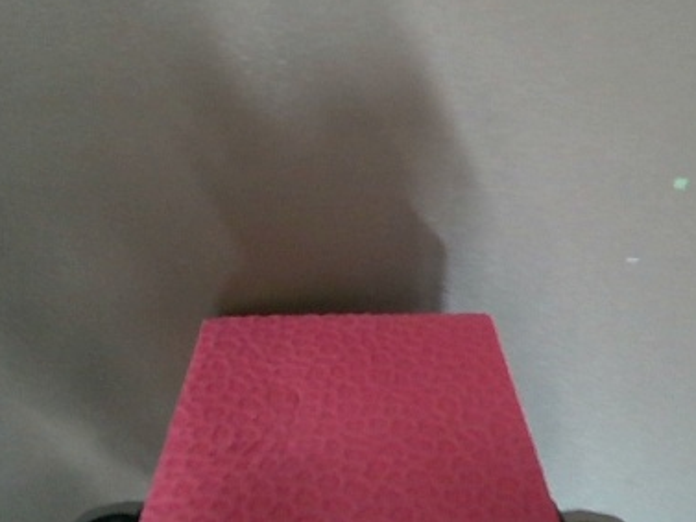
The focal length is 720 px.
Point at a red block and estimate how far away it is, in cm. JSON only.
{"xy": [348, 500], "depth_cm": 10.9}
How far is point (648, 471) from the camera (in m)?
0.215
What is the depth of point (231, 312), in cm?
15.1
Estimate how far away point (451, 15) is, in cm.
13.8
